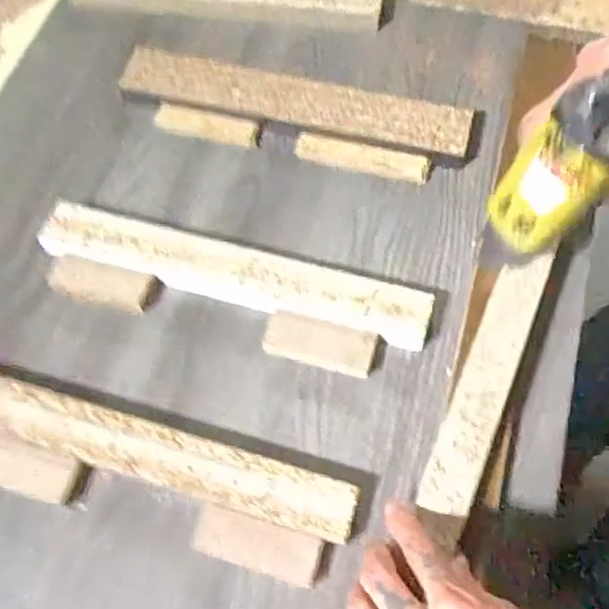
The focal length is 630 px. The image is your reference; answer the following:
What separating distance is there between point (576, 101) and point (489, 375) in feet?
0.63

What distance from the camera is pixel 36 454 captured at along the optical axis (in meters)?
0.44

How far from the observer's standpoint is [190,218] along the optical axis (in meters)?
0.53

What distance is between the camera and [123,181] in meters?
0.57

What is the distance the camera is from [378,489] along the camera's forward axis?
0.43 m

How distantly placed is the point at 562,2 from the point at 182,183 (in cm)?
42.2

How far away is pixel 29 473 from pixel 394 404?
0.26 metres

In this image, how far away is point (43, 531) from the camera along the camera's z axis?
42.7 cm

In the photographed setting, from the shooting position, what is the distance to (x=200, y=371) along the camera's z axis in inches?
18.62

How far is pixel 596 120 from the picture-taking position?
29.4 cm

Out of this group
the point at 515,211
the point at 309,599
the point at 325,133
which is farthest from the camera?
the point at 325,133

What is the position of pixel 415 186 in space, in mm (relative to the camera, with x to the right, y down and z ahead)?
(93, -100, 534)

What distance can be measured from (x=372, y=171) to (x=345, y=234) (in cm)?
6.3

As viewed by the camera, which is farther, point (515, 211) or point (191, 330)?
point (191, 330)

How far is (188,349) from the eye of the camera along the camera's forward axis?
47.8 centimetres

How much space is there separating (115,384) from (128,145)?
0.754 feet

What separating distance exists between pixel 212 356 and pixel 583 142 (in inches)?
11.60

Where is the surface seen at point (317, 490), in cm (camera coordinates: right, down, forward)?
(0.8, 12.2, 41.4)

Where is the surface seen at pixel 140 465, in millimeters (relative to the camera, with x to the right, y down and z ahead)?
(-110, 108, 427)

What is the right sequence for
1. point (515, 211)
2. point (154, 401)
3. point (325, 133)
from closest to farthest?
point (515, 211)
point (154, 401)
point (325, 133)

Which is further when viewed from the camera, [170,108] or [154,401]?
[170,108]

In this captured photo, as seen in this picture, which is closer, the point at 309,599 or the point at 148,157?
the point at 309,599

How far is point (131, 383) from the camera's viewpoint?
470mm
